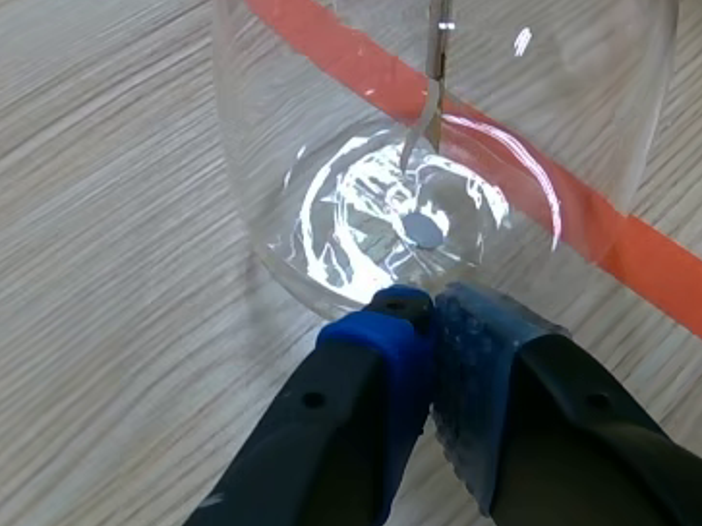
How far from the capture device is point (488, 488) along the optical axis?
0.360 feet

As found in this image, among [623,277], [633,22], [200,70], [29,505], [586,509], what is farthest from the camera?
[200,70]

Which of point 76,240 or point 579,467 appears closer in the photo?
point 579,467

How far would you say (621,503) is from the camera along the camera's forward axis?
2.99 inches

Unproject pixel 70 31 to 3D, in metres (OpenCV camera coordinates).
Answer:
(-0.091, -0.075, 0.251)

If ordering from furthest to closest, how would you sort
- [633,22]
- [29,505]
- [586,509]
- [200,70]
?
1. [200,70]
2. [29,505]
3. [633,22]
4. [586,509]

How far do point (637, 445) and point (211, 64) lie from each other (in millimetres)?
193

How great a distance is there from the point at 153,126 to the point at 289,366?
0.297 feet

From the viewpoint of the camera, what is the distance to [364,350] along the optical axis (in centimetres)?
10.4

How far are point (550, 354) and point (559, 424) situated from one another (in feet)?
0.039

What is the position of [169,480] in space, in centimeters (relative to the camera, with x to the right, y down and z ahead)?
(-3.9, 4.6, 16.1)

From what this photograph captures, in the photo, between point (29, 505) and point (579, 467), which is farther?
point (29, 505)

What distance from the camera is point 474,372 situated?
0.109 metres

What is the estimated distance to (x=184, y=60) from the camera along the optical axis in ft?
0.788

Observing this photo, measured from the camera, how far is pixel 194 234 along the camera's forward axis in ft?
0.654

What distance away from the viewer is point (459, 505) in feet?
0.508

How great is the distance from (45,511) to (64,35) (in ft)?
0.519

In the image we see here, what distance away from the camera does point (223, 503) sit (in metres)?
0.073

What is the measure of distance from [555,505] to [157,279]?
5.01 inches

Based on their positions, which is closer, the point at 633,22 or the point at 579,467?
the point at 579,467

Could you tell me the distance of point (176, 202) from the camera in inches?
8.12

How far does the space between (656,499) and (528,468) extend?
28 mm

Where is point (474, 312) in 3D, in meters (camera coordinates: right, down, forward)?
(0.018, 0.007, 0.111)
